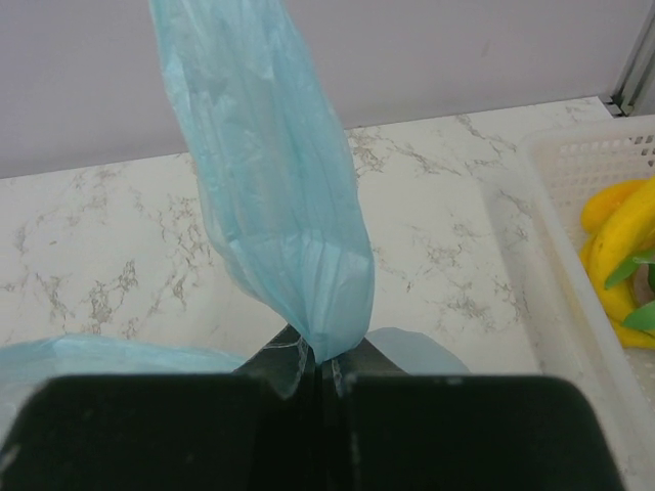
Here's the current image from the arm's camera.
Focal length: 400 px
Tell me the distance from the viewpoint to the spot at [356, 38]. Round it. 21 inches
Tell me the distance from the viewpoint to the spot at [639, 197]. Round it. 13 inches
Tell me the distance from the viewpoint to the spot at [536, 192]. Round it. 14 inches
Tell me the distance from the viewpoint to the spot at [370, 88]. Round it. 24 inches
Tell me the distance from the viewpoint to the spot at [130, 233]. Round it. 22 inches
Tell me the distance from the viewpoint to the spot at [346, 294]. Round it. 3 inches
